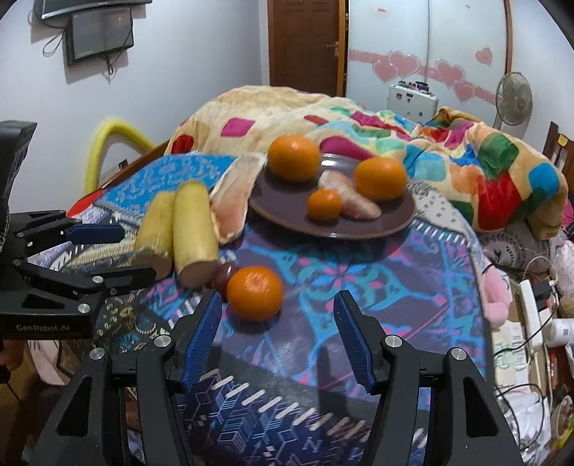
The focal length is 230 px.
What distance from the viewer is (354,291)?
17.3cm

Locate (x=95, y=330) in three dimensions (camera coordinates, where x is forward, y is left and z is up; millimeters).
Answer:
(125, 147, -75)

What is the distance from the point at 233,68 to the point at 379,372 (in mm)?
2490

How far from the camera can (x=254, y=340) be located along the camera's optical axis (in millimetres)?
138

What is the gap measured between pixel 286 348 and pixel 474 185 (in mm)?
568

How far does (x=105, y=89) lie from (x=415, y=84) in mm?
2034

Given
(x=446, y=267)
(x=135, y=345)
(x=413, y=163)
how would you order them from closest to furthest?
(x=135, y=345) → (x=446, y=267) → (x=413, y=163)

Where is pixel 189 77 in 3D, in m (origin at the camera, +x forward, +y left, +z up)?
(1.378, 0.717, 1.186)

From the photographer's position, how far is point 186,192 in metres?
0.21

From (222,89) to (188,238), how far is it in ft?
7.12

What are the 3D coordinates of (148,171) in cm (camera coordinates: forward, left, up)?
(35.7, 24.6, 11.1)

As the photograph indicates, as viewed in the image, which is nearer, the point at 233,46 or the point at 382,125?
the point at 382,125

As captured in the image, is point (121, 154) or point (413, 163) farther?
point (121, 154)

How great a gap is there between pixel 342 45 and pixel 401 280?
2.07 m

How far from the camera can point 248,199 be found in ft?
0.75

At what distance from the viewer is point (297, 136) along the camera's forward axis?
27.3cm

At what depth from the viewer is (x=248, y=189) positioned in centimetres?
22.4

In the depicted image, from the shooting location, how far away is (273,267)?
0.619 ft

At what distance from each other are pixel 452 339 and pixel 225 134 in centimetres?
66.2

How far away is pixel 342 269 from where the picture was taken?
190 millimetres

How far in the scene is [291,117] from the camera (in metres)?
0.61

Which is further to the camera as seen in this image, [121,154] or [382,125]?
[121,154]

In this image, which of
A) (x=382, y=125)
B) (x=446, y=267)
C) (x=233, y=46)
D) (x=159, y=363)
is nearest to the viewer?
(x=159, y=363)
